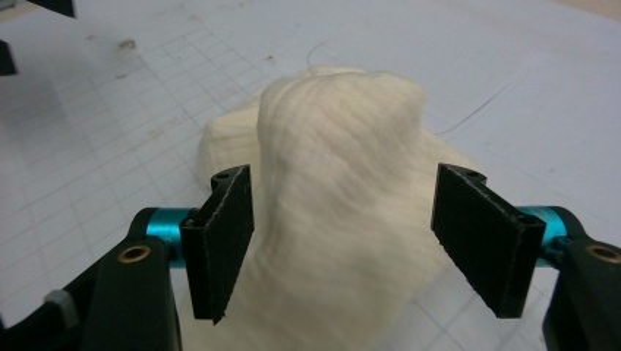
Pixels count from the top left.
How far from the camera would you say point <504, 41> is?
That's 271 mm.
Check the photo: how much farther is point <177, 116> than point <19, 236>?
Something like 54 mm.
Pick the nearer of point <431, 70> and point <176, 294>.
The closer one is point <176, 294>.
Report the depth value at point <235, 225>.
Somewhere near 86 mm.
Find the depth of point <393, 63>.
Maybe 265 mm.
